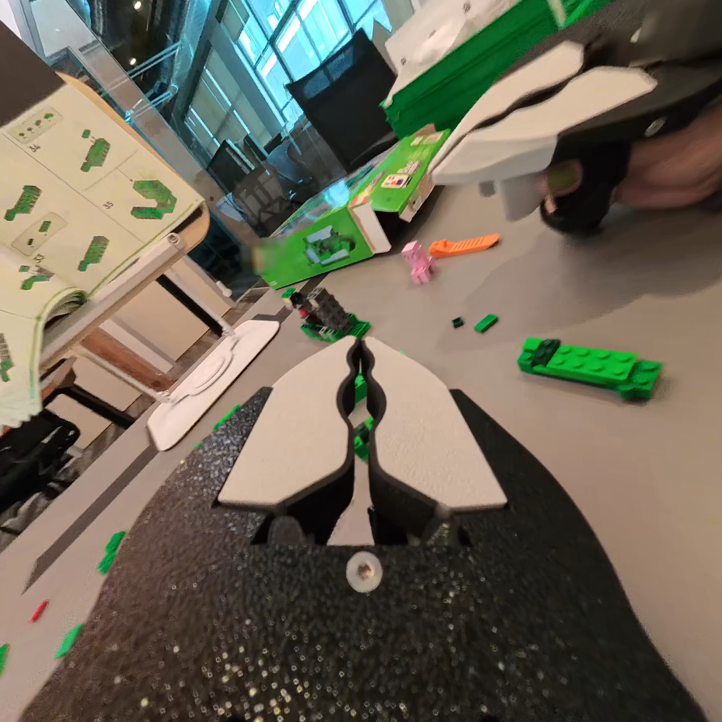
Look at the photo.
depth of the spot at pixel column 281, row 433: 8.0 centimetres
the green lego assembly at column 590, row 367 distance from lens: 14.6 centimetres
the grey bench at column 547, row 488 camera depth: 6.7 centimetres
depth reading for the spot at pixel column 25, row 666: 24.5 centimetres
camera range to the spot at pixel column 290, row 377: 10.1 centimetres
